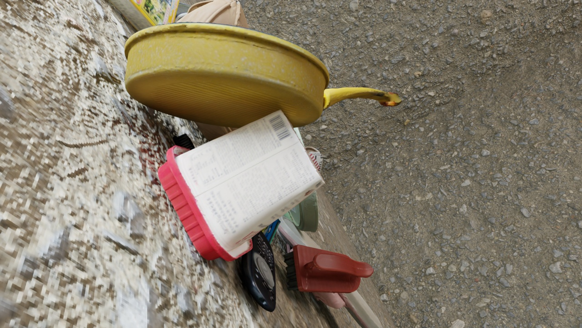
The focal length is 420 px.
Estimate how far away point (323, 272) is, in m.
0.578
